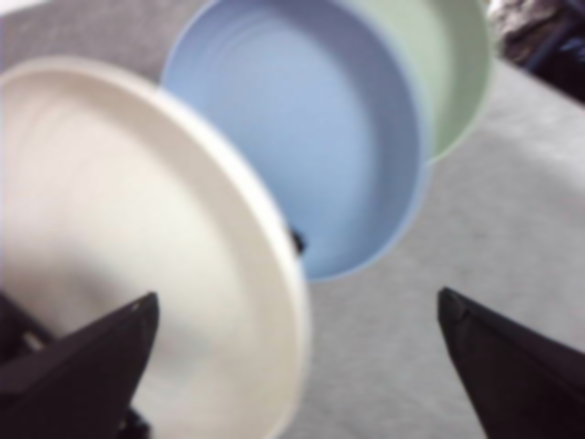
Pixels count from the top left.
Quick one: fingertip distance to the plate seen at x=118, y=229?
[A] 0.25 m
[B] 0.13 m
[B] 0.13 m
